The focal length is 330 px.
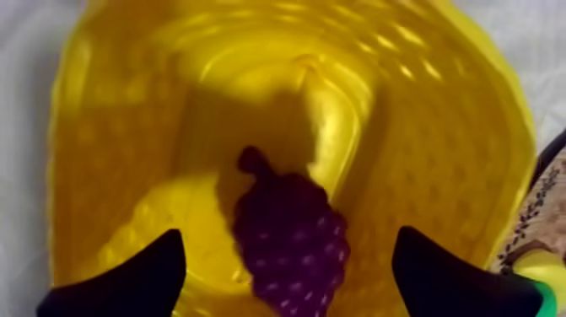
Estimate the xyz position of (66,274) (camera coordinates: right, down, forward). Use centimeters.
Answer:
(-10.9, 5.8, 12.9)

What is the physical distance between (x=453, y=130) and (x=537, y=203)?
0.167m

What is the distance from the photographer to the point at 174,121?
0.189 meters

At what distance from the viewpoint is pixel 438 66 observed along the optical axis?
0.468 feet

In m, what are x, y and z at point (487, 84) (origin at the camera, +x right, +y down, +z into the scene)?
(0.092, -0.034, 0.124)

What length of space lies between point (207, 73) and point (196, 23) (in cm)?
3.9

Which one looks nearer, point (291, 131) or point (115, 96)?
point (115, 96)

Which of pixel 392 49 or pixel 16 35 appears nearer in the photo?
pixel 392 49

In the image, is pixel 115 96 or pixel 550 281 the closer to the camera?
pixel 115 96

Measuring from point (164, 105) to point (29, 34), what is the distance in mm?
145

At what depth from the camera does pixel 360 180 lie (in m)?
0.208

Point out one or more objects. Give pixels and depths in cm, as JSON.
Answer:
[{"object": "yellow basket", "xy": [447, 143], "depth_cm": 15.5}]

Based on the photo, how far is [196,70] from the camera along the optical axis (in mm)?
185

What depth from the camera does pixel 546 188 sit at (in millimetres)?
219

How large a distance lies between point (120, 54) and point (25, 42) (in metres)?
0.147

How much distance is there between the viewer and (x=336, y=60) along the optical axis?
0.614 ft

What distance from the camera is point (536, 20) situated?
20.5cm

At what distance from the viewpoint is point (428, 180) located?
6.58 inches
